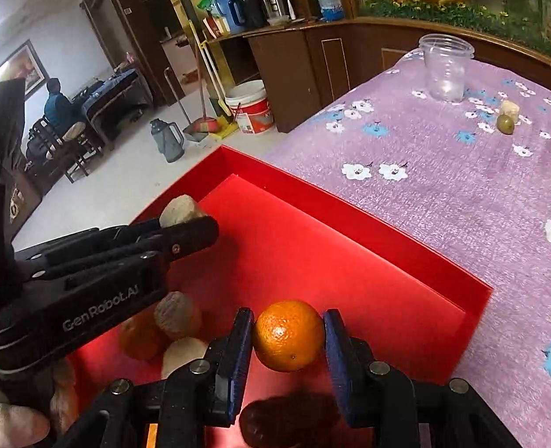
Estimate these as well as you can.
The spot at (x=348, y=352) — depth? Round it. 3 inches.
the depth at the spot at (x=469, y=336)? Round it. 4 inches.
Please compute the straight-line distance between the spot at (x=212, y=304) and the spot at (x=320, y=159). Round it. 7 inches.
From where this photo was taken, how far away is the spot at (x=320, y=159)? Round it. 10 inches.
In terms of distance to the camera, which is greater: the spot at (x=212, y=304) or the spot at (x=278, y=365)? The spot at (x=212, y=304).
